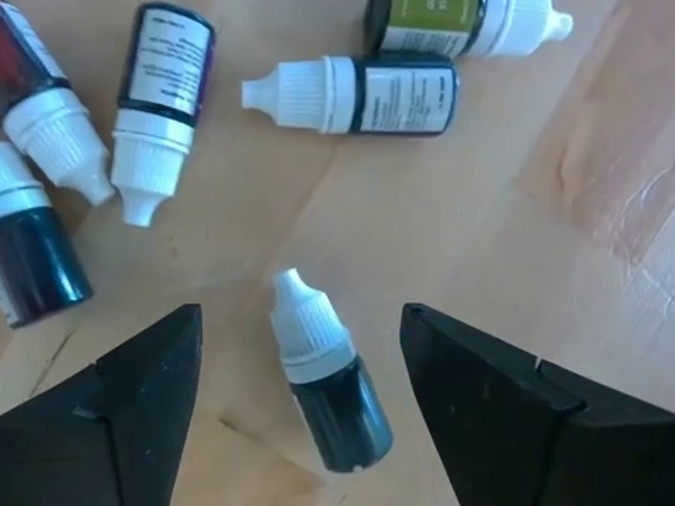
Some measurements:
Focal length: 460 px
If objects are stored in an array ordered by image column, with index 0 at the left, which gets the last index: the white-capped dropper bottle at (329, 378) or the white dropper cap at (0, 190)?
The white-capped dropper bottle
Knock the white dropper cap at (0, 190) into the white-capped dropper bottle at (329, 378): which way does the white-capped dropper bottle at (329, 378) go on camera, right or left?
Right
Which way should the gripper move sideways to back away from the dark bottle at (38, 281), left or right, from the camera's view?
Right
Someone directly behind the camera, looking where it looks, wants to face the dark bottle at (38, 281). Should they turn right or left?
Left
